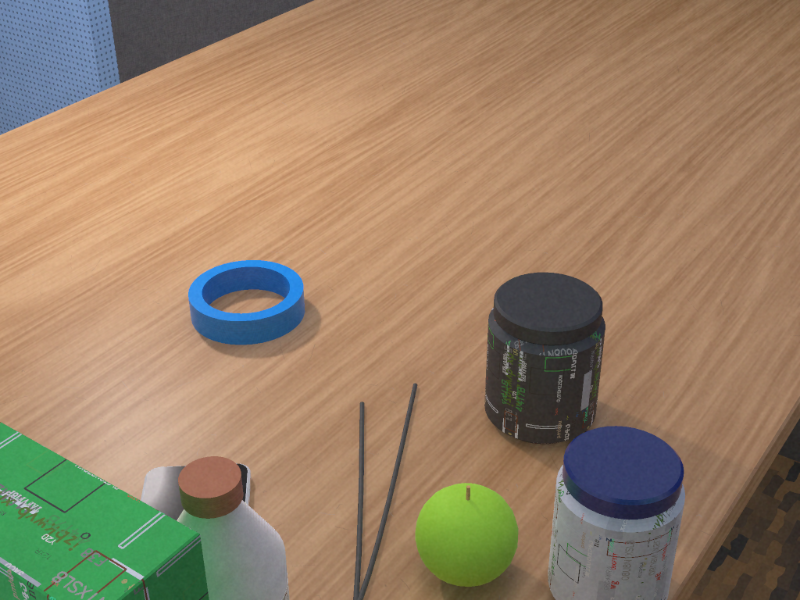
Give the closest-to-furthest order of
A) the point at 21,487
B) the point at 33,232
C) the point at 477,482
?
the point at 21,487, the point at 477,482, the point at 33,232

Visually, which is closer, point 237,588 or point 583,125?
point 237,588

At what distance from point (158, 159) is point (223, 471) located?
0.766 meters

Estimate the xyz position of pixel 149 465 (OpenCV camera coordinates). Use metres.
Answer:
(-0.182, 0.120, 0.822)

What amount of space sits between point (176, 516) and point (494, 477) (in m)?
0.224

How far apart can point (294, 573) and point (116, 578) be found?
30.5 centimetres

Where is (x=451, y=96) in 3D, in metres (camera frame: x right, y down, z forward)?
(0.064, -0.252, 1.397)

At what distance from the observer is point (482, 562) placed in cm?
68.9

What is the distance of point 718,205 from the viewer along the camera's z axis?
3.780 feet

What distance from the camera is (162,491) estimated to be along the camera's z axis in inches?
30.93

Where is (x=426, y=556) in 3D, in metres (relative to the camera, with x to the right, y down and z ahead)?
(0.016, 0.160, 0.702)

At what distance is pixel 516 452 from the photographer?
0.831 metres

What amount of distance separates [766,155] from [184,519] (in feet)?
2.974

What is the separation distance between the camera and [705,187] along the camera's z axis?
118.6 cm

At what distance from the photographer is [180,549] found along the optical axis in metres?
0.451

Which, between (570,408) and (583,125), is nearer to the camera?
(570,408)

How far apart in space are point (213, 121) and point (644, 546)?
854 millimetres

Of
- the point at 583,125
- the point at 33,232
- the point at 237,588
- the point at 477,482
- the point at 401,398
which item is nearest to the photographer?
the point at 237,588

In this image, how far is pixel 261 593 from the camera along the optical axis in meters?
0.552

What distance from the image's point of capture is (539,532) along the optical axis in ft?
2.499

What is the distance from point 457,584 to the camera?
0.704 metres

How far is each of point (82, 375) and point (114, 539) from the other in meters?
0.482
